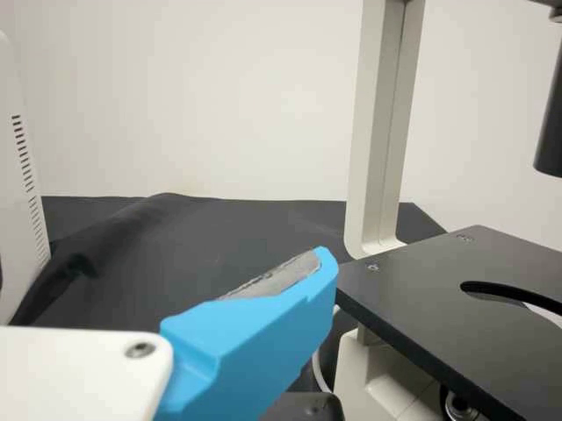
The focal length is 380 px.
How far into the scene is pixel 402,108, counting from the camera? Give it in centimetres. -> Looks like 29.5 cm.
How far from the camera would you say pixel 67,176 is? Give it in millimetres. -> It's about 1167 mm away.
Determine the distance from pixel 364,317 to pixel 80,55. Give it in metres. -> Around 1.117 m, point to point.
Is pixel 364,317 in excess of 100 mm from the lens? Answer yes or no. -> Yes
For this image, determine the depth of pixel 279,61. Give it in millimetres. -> About 1011 mm from the camera.
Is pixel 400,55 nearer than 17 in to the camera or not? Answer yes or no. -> Yes
